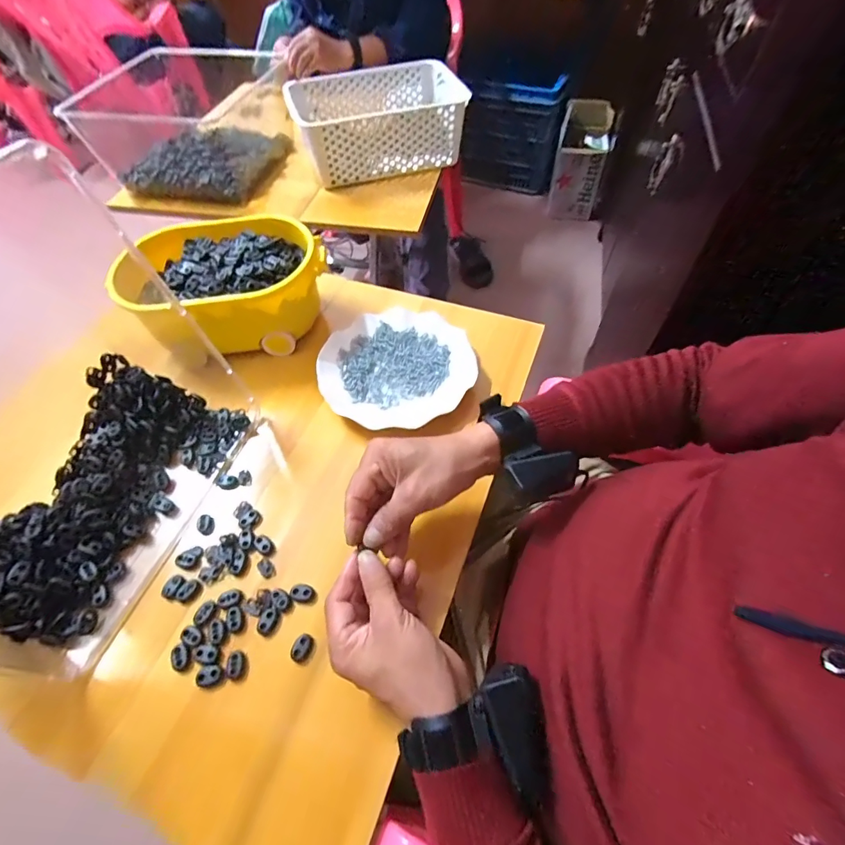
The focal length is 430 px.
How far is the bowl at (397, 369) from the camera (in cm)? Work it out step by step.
Endpoints: (316, 369), (478, 369)
Actual span: about 19.9 cm
Span in pixels = 478 - 316 = 162 px
Depth = focal length * actual span / span in pixels = 430 * 19.9 / 162 = 52.8 cm
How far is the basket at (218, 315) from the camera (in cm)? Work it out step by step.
Endpoints: (105, 289), (325, 265)
Actual span: about 28.5 cm
Span in pixels = sqrt((325 - 105)^2 + (289 - 265)^2) = 221 px
Depth = focal length * actual span / span in pixels = 430 * 28.5 / 221 = 55.5 cm
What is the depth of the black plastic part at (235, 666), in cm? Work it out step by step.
Endpoints: (236, 650), (236, 681)
Actual span: about 2.6 cm
Span in pixels = 681 - 650 = 31 px
Depth = focal length * actual span / span in pixels = 430 * 2.6 / 31 = 36.1 cm
